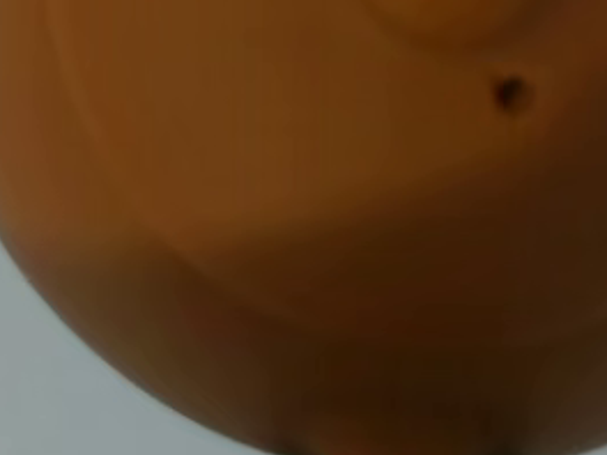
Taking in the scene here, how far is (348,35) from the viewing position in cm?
9.3

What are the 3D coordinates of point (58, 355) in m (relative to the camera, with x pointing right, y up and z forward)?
(-0.050, -0.026, 0.287)

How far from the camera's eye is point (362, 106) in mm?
93

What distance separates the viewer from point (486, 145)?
93 mm

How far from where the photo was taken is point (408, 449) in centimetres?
10.0

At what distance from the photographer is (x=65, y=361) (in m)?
0.29

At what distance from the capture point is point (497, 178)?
0.09m

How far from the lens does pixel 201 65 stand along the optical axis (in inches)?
3.70

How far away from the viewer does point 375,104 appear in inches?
3.66

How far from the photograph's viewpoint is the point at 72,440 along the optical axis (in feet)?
0.96
